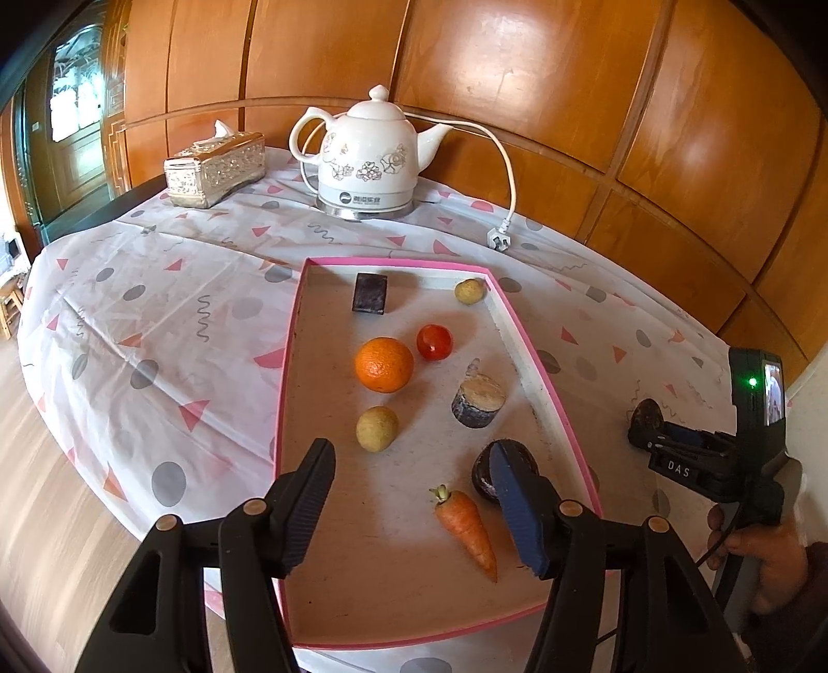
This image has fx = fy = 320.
Prompt: camera frame: the location of the white flowered kettle at (368, 156) relative to the dark skin at (477, 401), as left/right, up/down, forward/back distances? Report lengths in cm. No need to be exact. Positive means left and up and forward.
Response: (10, 29, 14)

Prompt: Seen from the wrist camera, is moving the carrot toward the silvery tissue box at (215, 169) a move to the right or to the left?
Response: left

Prompt: Is the measured width of the pale round fruit at (378, 428) above 4 cm? Yes or no?
Response: no

Prompt: Could you work out how the pink-rimmed tray at (290, 363) must move to reach the silvery tissue box at (215, 169), in terms of the camera's left/right, up/down and forward/back? Report lengths in cm. No need to be exact. Use signs: + is left and up and forward.
Response: (24, 31, 17)

Prompt: Looking from the dark block at (370, 293) in the image, is the pale round fruit at (378, 428) up or down?
Response: down

